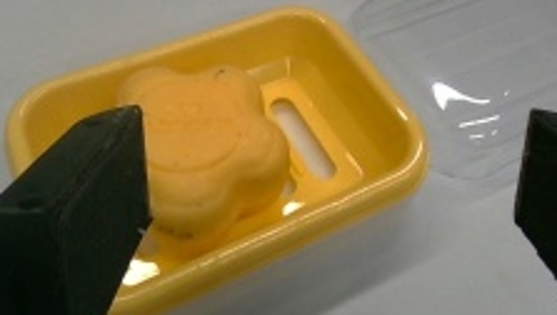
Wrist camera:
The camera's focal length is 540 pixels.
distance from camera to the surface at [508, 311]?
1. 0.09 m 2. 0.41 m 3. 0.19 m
3
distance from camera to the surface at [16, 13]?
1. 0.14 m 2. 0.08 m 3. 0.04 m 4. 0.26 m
4
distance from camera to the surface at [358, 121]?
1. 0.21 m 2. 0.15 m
1
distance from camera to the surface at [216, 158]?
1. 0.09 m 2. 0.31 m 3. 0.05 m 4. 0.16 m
4
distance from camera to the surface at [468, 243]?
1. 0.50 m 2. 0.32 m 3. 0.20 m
3
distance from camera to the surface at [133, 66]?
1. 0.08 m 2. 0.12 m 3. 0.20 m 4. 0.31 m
3
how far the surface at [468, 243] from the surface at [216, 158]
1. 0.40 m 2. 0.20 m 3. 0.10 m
3
